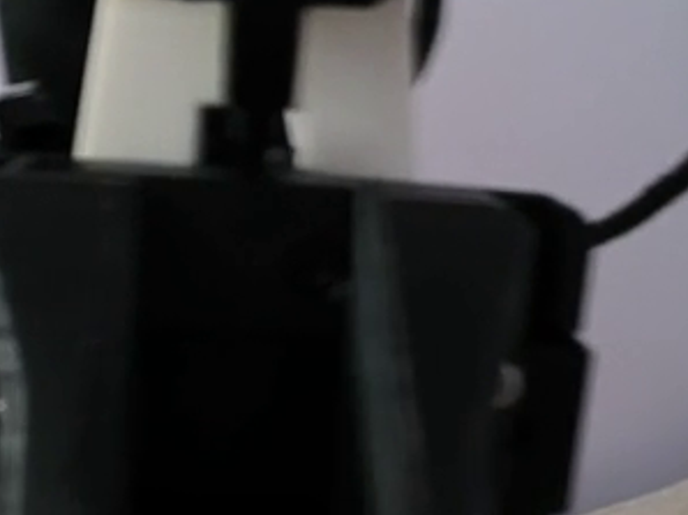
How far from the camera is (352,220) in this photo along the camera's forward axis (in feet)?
0.487

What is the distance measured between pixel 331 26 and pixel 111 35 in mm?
31

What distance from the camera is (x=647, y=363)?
95.5 centimetres

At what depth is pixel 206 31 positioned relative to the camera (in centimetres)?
16.4

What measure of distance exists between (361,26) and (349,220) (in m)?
0.033

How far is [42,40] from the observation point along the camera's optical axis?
0.242 metres

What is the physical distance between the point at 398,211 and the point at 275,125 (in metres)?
0.034

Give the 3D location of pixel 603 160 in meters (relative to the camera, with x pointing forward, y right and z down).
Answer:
(0.922, 0.204, -0.077)

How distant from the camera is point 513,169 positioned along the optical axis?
2.956 feet

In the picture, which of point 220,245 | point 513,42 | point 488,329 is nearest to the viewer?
point 488,329

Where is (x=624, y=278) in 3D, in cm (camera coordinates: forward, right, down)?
(94.0, 22.6, 1.5)

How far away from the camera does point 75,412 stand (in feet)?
0.346

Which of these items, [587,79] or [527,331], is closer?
[527,331]

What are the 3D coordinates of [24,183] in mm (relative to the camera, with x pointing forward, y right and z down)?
(138, -38, -9)

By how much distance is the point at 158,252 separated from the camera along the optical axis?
148 millimetres

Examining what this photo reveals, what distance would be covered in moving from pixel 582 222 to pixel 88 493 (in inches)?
3.71

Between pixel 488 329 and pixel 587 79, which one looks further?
pixel 587 79

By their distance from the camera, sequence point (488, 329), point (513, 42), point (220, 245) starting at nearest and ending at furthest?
point (488, 329), point (220, 245), point (513, 42)

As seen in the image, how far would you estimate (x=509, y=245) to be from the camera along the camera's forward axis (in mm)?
139

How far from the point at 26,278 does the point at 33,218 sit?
0.012 m

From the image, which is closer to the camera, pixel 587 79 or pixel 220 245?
pixel 220 245

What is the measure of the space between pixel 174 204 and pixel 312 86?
0.031 meters

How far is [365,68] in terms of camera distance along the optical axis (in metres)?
0.169
